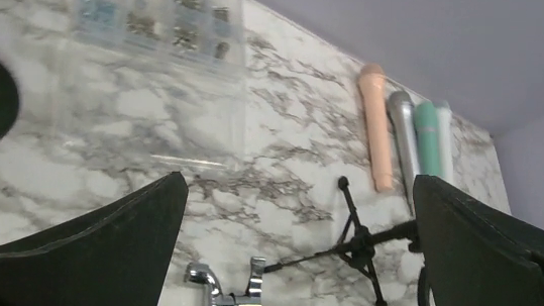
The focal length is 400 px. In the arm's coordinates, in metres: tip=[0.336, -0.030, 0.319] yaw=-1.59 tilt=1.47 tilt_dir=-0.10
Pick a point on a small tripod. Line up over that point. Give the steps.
Small tripod: at (357, 251)
Spot straight below the gripper: (100, 301)
Offset right in the picture: about 0.261 m
Offset up in the picture: about 0.076 m
Picture right, in the arm's axes = (cos(yaw), sin(yaw)) = (cos(-1.59), sin(-1.59)) = (-0.019, -1.000)
Picture up, in the arm's axes = (-sin(yaw), cos(yaw)) = (1.000, -0.019)
Move = offset right * picture right + offset up * picture up = 0.261 * (-0.019, -1.000) + 0.076 * (1.000, -0.019) = (0.071, -0.262) m
Target = tip + move = (0.336, -0.030) + (0.071, -0.262) = (0.407, -0.292) m
Distance to move = sqrt(0.071^2 + (-0.262)^2) = 0.271 m
Already lined up (within 0.02 m)? 0.271 >= 0.02, so no
